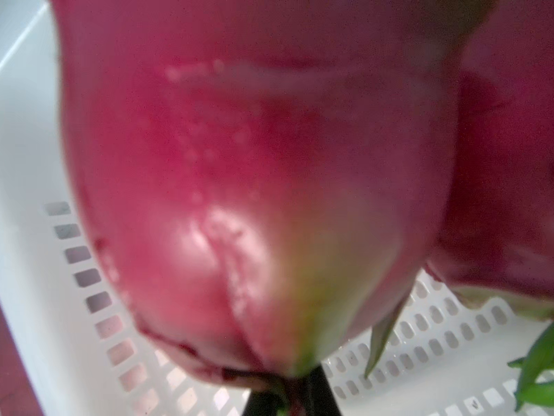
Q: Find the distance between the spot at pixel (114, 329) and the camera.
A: 0.095 m.
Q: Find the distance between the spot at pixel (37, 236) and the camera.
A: 0.094 m.
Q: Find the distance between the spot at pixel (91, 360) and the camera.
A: 0.086 m.
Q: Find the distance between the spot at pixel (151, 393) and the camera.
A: 0.094 m.
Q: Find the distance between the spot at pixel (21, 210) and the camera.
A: 0.094 m.
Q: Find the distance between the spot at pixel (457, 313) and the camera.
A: 0.134 m.
